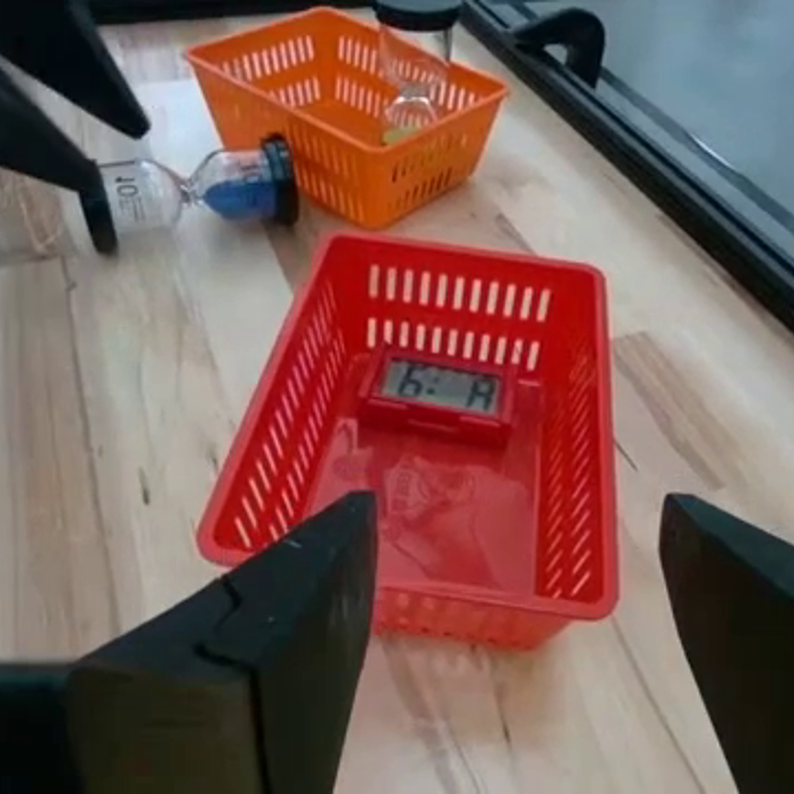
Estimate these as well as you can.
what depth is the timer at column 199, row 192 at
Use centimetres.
Roughly 37.5 centimetres

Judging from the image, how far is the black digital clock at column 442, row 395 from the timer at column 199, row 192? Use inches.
Roughly 7.4 inches

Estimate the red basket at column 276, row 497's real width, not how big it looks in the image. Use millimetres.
Roughly 114 millimetres

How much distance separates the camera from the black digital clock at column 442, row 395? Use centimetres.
Roughly 29.1 centimetres

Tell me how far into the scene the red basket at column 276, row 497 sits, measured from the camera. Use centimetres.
Roughly 23.6 centimetres

